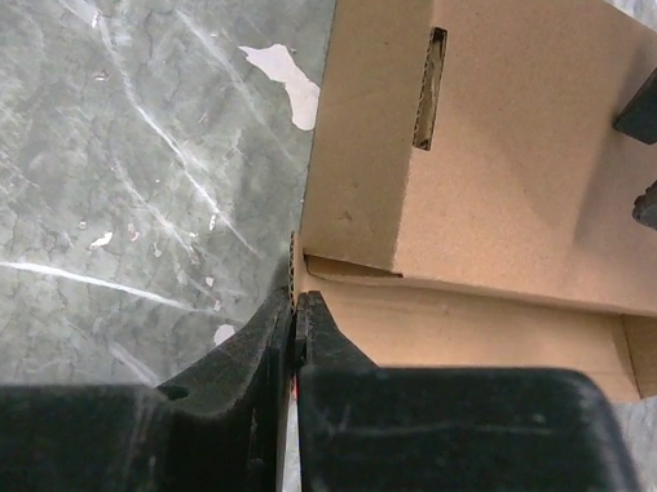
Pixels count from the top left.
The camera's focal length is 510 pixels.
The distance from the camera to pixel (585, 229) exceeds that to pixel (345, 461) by 12.5 cm.
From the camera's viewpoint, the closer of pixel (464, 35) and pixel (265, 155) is pixel (464, 35).
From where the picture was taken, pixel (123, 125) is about 13.9 cm away.
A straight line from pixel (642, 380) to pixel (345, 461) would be 26.1 cm long.
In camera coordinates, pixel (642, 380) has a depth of 24.0 cm.
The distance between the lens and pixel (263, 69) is 15.7 cm.
